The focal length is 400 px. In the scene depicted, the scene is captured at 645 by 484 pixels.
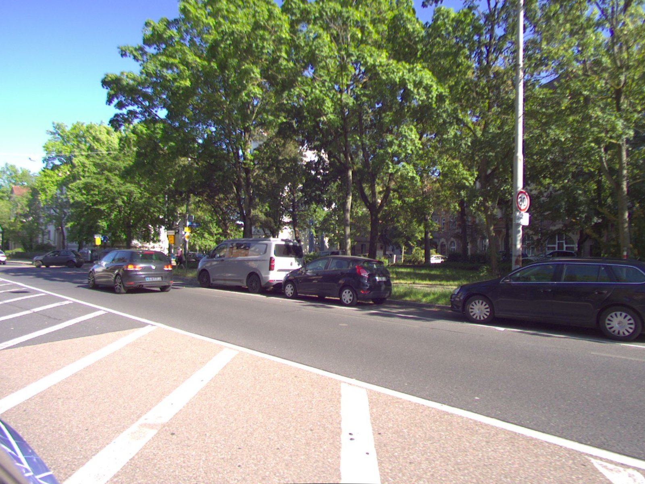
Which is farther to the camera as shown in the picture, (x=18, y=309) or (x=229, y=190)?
(x=229, y=190)

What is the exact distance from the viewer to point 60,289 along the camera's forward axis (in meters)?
14.0

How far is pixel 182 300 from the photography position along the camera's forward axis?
440 inches

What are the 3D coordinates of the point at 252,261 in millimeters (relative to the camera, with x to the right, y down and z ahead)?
(-2575, 716, 14823)

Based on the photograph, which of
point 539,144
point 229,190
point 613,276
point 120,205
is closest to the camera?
point 613,276

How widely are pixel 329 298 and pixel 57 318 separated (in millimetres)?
7250

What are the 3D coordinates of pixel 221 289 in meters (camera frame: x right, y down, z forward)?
(-3.79, 1.75, 15.25)

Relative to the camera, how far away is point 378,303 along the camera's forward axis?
1161cm

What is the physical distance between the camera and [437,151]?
19.7 meters

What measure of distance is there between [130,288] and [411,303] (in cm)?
875

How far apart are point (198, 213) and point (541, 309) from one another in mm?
46027

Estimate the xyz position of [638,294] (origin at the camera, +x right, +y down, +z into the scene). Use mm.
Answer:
(5700, 922, 7168)

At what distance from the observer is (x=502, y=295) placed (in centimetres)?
859

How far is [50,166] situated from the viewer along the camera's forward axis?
176ft

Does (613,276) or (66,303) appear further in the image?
(66,303)

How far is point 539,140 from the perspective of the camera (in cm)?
1498

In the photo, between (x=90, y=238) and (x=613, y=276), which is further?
(x=90, y=238)

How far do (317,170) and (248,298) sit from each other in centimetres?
1608

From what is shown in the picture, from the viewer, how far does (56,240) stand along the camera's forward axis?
7132cm

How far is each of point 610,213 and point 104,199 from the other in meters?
37.1

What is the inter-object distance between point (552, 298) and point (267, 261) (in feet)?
30.2

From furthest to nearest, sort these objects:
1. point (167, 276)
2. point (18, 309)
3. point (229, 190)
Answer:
1. point (229, 190)
2. point (167, 276)
3. point (18, 309)

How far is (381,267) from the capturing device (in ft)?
38.9
